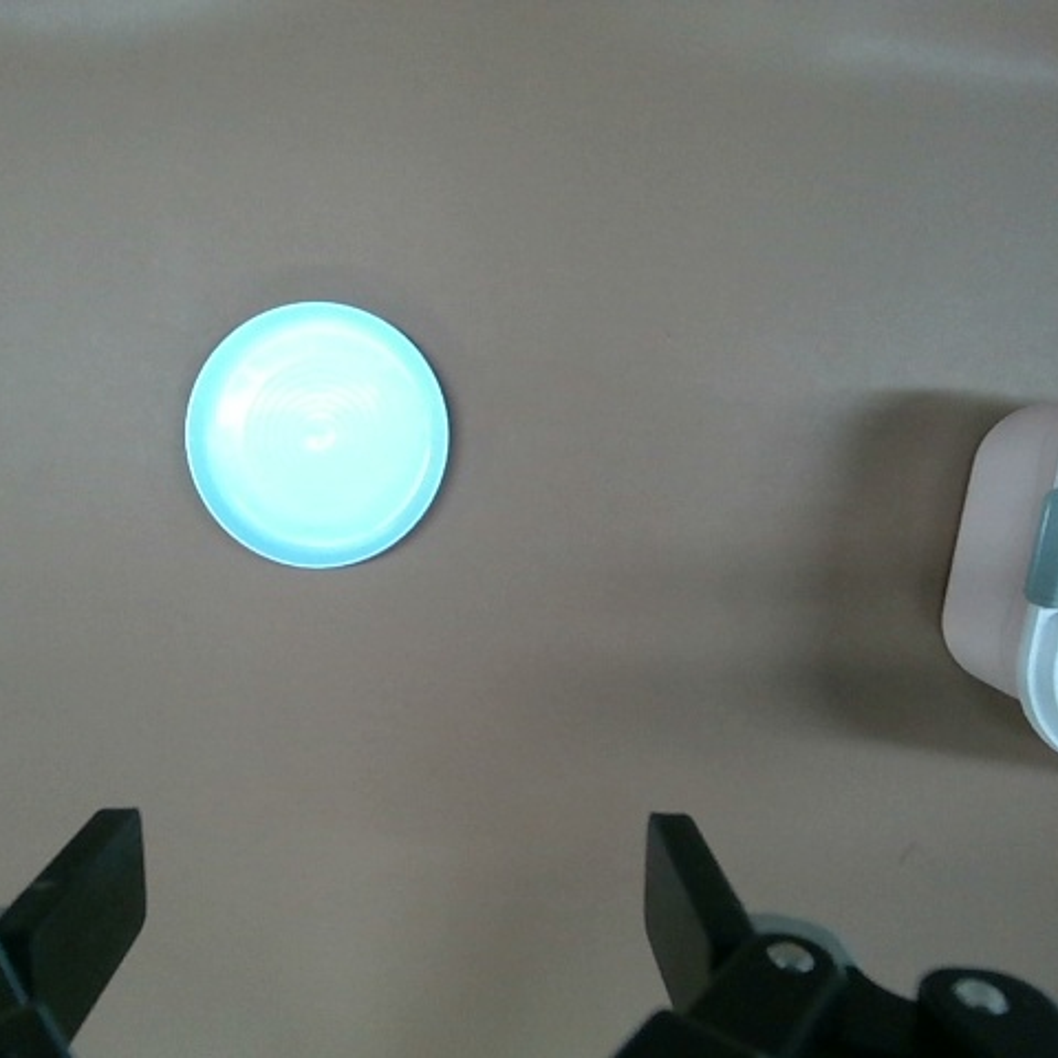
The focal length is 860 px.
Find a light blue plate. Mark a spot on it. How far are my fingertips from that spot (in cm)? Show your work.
Where the fingertips would meet: at (394, 861), depth ≈ 16.4 cm
Light blue plate: at (316, 413), depth ≈ 61.0 cm
Forward = object depth - fingertip depth = 61.0 - 16.4 = 44.6 cm
Right of the fingertips ≈ -8.3 cm
Down from the fingertips ≈ -15.1 cm
Distance = √(forward² + right² + down²) = √(44.6² + (-8.3)² + (-15.1)²) = 47.8 cm
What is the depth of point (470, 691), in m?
0.630
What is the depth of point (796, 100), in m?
0.587
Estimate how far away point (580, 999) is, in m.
0.649
